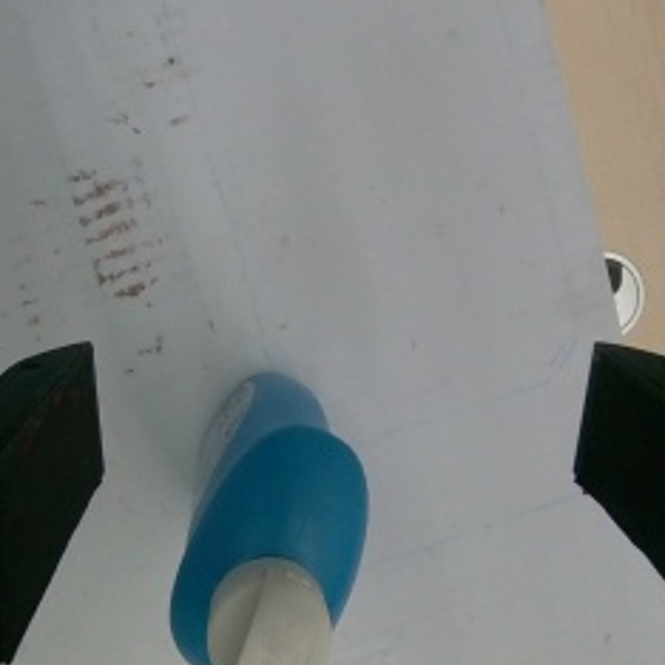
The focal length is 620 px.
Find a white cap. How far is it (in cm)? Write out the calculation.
Location: (271, 618)
Edge pixels: (211, 619), (328, 619)
Size in the image = 328 - 211 = 117 px
True size: about 3.0 cm
Distance from the camera = focal length * true size / size in the image = 620 * 3.0 / 117 = 15.9 cm
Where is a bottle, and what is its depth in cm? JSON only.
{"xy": [265, 575], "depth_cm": 16.2}
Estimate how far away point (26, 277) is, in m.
0.333
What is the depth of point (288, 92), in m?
0.337
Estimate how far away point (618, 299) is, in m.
0.380
